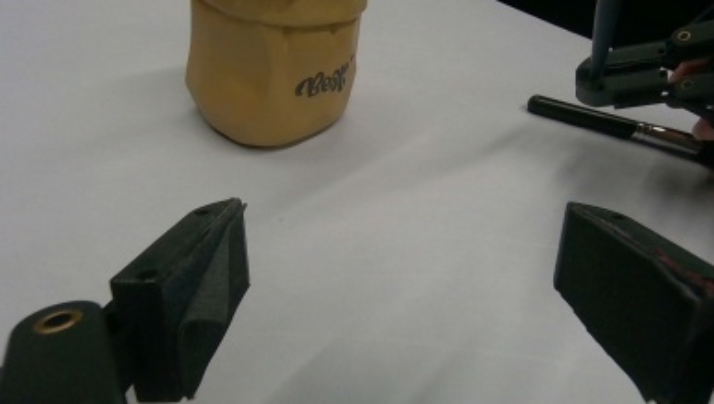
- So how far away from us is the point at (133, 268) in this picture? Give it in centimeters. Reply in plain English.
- The point at (133, 268) appears at a camera distance of 6.5 cm.
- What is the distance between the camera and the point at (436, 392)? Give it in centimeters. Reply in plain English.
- The camera sees the point at (436, 392) at a depth of 12.4 cm.
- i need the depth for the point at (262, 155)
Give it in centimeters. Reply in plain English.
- The point at (262, 155) is at a depth of 19.4 cm.
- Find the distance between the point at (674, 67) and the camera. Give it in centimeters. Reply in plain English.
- Along the camera's viewing axis, the point at (674, 67) is 20.3 cm out.
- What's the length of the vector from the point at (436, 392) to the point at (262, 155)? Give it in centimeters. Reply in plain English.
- The vector from the point at (436, 392) to the point at (262, 155) has a length of 12.9 cm.
